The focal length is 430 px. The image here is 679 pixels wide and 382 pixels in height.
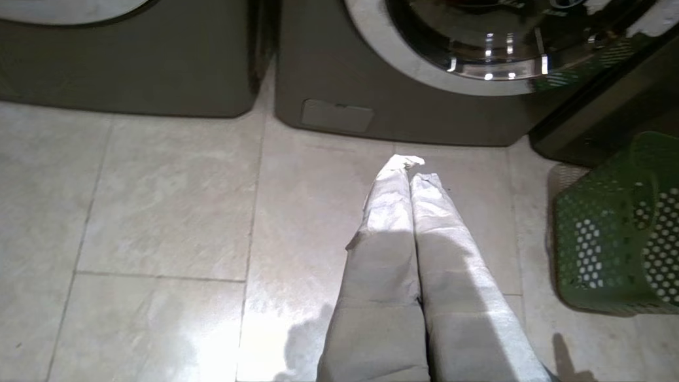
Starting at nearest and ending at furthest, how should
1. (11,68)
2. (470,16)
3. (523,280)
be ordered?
(470,16) → (11,68) → (523,280)

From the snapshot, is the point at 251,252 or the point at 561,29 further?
the point at 251,252

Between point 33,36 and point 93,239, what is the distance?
40.4 cm

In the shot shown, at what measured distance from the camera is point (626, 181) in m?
0.874

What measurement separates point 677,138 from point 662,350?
0.575m

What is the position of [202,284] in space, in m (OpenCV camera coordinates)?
(-0.298, 0.203, 0.949)

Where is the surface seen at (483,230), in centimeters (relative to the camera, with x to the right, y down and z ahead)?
(37.5, 10.3, 109.2)

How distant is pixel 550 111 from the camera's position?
100.3 cm

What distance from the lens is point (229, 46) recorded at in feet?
2.744

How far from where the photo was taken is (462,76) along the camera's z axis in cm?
84.2

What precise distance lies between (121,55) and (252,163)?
0.350 m

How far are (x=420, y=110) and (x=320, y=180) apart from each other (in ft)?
0.969

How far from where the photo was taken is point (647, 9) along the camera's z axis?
0.688 m

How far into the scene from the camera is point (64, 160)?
997 mm

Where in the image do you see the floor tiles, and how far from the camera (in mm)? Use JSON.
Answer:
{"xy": [159, 192], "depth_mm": 1005}

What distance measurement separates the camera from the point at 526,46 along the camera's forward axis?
0.796 metres

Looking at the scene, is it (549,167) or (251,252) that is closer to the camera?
(251,252)

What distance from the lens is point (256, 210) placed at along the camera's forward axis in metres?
1.021
